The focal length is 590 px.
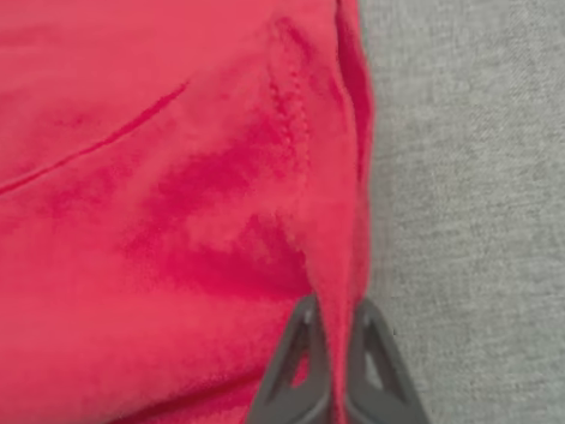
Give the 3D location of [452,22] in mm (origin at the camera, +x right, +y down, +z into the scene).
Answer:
(49, -54, 172)

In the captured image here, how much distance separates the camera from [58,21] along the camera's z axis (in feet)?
0.675

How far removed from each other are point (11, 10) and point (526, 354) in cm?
20.2

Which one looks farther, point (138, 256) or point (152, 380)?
point (138, 256)

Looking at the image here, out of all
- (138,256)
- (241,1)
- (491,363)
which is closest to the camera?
(491,363)

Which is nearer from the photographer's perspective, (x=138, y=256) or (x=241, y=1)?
(x=138, y=256)

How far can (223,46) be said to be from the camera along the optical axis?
180 millimetres

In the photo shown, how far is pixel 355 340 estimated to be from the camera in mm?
92

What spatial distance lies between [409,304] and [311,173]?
37 mm

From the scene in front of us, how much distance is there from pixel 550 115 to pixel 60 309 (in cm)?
12.9

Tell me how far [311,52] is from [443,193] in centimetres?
4.8

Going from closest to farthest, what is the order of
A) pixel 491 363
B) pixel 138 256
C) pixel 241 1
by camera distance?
pixel 491 363 < pixel 138 256 < pixel 241 1

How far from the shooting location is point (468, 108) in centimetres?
15.4

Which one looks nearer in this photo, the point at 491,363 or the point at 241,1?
the point at 491,363

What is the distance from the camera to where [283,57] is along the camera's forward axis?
0.502 feet

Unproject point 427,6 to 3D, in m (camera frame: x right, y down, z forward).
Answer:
(0.043, -0.060, 0.178)

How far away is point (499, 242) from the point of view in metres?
0.133

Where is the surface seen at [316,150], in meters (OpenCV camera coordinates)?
(0.008, -0.014, 0.137)

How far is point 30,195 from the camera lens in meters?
0.162

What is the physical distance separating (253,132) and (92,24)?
0.292ft

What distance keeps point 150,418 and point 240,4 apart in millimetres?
126

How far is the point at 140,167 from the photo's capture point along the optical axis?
0.155 m

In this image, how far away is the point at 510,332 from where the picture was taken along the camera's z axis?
12.3 cm
